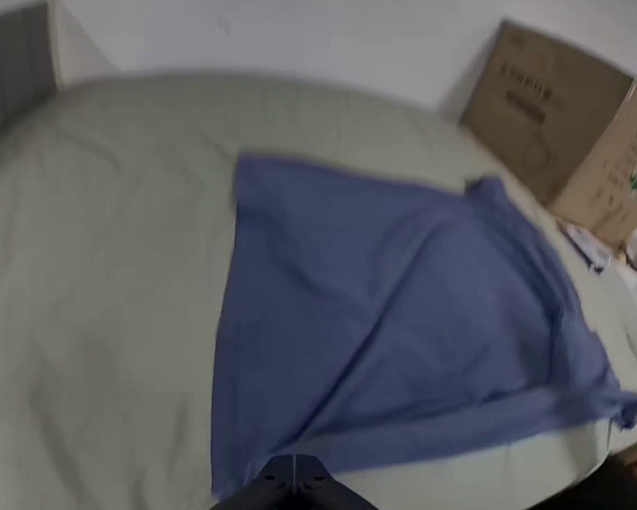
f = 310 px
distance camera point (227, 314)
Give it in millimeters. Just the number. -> 274
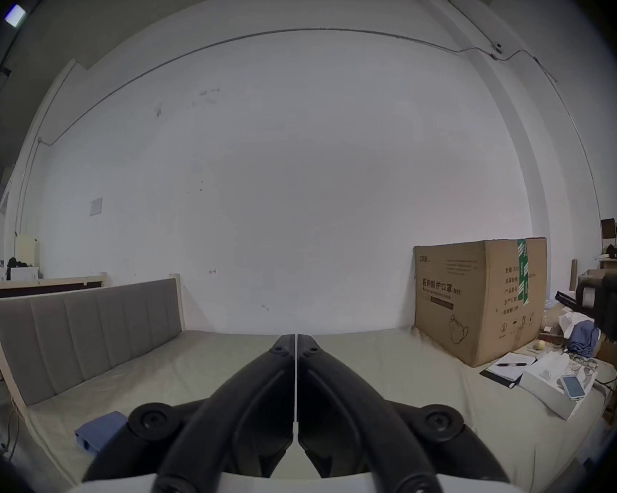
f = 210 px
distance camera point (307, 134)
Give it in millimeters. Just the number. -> 1234
